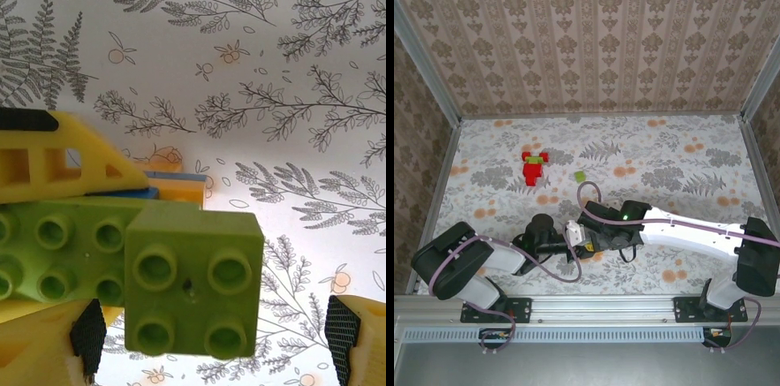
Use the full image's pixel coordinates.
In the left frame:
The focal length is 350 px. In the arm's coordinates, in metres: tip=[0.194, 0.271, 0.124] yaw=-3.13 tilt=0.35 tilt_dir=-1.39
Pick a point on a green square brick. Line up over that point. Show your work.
Green square brick: pixel (193, 279)
Going straight down, the gripper lands at: (215, 313)
Gap right in the picture ≈ -0.004 m
Gap up in the picture ≈ 0.015 m
Picture right, in the arm's axes = (cos(yaw), sin(yaw)) = (cos(-3.13), sin(-3.13)) = (-1.000, -0.012)
Picture up, in the arm's axes = (-sin(yaw), cos(yaw)) = (0.012, -1.000)
Move = gap right × picture right + gap up × picture up = -0.004 × (-1.000, -0.012) + 0.015 × (0.012, -1.000) = (0.004, -0.015) m
New position = tip + move = (0.194, 0.271) + (0.004, -0.015) = (0.198, 0.256) m
Length of the move = √(0.004² + (-0.015)²) = 0.016 m
Already lined up (within 0.02 m)? 0.016 < 0.02, so yes
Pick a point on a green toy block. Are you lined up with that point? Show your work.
Green toy block: pixel (49, 248)
Going straight down, the gripper lands at: (215, 313)
Gap right in the picture ≈ -0.045 m
Gap up in the picture ≈ 0.019 m
Picture right, in the arm's axes = (cos(yaw), sin(yaw)) = (cos(-3.13), sin(-3.13)) = (-1.000, -0.012)
Picture up, in the arm's axes = (-sin(yaw), cos(yaw)) = (0.012, -1.000)
Move = gap right × picture right + gap up × picture up = -0.045 × (-1.000, -0.012) + 0.019 × (0.012, -1.000) = (0.045, -0.018) m
New position = tip + move = (0.194, 0.271) + (0.045, -0.018) = (0.239, 0.253) m
Length of the move = √(0.045² + (-0.018)²) = 0.048 m
Lined up (within 0.02 m)? 0.048 ≥ 0.02, so no
